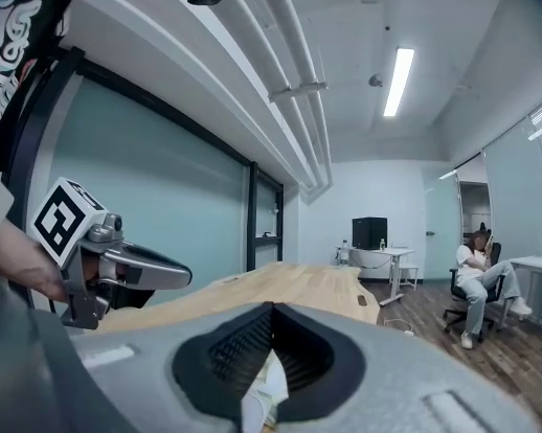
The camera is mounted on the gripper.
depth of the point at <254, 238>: 1.69 meters.
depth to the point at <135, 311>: 0.39 meters.
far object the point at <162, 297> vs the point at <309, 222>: The point at <309, 222>.
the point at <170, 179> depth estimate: 0.94 meters.
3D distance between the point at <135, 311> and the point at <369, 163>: 3.92 meters.
